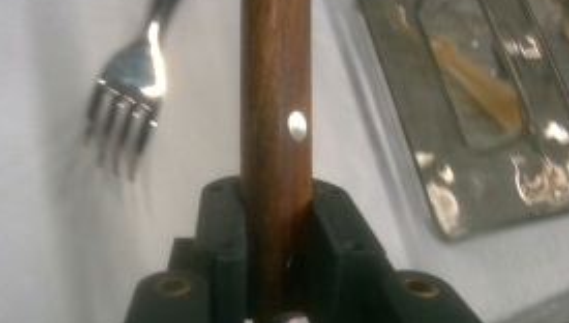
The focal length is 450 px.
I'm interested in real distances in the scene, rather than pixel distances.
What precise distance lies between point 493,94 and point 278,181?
154 millimetres

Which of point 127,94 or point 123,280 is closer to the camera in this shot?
point 123,280

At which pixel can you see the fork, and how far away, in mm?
(131,92), 163 mm

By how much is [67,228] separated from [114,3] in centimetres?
9.3

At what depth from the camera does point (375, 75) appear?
25.4 cm

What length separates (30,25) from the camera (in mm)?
151

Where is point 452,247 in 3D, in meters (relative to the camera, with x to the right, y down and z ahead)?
(0.084, 0.044, 0.238)

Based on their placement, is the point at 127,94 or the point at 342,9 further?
the point at 342,9

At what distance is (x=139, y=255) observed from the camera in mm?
144

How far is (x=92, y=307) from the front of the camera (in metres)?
0.130

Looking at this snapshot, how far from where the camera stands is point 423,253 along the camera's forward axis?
22.4 centimetres

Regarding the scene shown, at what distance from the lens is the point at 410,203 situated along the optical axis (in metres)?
0.232

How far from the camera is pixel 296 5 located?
88mm

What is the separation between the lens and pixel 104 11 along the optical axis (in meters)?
0.171

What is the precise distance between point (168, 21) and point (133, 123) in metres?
0.052

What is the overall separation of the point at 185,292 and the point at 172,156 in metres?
0.107

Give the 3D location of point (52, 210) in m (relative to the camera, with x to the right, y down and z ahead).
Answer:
(-0.073, 0.015, 0.134)

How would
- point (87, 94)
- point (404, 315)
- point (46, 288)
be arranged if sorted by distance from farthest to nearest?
point (87, 94), point (46, 288), point (404, 315)
